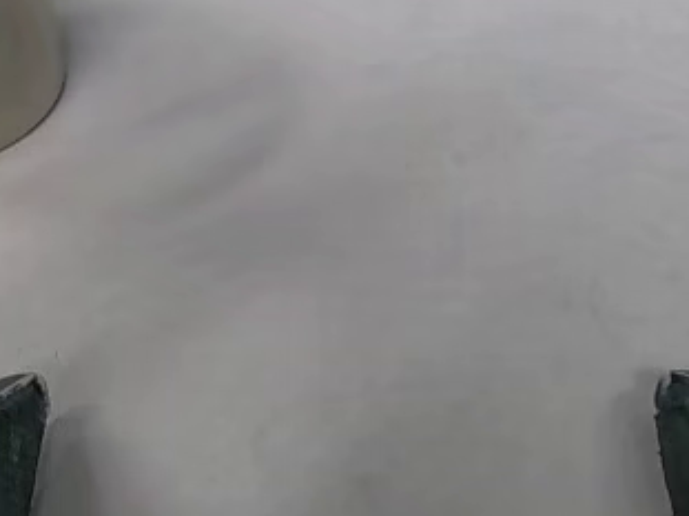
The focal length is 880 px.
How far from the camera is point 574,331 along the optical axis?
118mm

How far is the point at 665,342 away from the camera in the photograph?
11.7 cm

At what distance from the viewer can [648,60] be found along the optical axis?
0.161 m

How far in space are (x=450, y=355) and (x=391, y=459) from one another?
18 mm

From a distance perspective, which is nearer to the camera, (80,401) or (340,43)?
(80,401)

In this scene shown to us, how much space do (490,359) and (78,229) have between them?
6.4cm

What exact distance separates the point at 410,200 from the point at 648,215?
1.35 inches

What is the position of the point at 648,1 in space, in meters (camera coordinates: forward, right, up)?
(0.174, 0.057, 0.048)

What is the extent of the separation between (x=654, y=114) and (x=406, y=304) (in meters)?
0.060

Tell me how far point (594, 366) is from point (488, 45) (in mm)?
72

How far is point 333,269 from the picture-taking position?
125mm

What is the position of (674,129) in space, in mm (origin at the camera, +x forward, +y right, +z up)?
(148, 52, 20)

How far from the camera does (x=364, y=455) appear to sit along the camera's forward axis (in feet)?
0.340

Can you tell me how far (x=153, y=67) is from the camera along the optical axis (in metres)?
0.159

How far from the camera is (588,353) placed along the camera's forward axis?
115 mm

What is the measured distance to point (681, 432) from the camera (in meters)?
0.094

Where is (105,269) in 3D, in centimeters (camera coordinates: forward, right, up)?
(12.5, -3.5, -0.2)

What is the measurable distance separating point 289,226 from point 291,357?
0.025 m

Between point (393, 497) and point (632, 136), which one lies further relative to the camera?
point (632, 136)

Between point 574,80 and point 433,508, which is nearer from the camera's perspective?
point 433,508

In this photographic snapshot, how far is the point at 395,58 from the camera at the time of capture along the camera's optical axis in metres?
0.160
